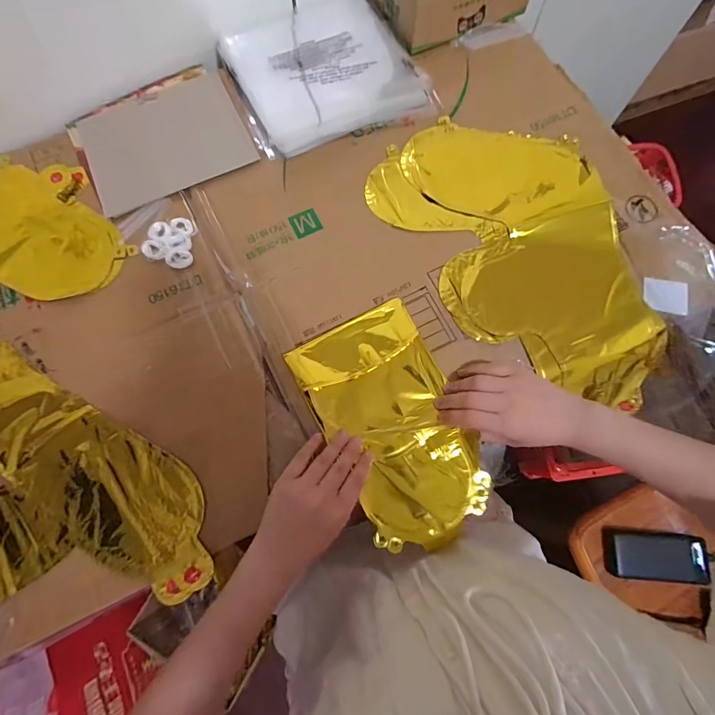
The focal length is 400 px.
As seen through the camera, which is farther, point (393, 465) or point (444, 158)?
point (444, 158)

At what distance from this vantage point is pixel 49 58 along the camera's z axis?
49.8cm

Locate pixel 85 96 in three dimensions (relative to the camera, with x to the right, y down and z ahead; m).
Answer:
(-0.372, -0.356, 0.543)

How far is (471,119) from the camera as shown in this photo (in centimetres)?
53.2

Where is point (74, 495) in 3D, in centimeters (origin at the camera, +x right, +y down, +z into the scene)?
(-28.8, 14.0, 40.6)

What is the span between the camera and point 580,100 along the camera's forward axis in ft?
1.69

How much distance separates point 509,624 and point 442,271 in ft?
1.12

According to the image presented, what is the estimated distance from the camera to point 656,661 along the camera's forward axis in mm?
228

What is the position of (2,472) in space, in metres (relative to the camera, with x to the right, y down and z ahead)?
(-0.368, 0.119, 0.413)

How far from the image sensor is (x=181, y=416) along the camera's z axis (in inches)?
16.70

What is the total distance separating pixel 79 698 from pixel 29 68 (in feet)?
3.36

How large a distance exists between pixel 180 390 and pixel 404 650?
0.32 metres

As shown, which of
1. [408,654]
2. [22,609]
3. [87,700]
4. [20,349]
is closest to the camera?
[408,654]

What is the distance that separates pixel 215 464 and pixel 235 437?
1.30 inches

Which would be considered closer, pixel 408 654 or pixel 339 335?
pixel 408 654

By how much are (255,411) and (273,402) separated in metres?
0.02

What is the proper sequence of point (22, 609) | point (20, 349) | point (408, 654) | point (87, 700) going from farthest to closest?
point (87, 700), point (20, 349), point (22, 609), point (408, 654)

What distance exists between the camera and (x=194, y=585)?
38.4 cm

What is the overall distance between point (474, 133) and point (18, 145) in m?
0.61

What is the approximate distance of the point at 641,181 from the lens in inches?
19.48

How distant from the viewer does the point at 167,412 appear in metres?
0.42

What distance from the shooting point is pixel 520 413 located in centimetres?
37.9
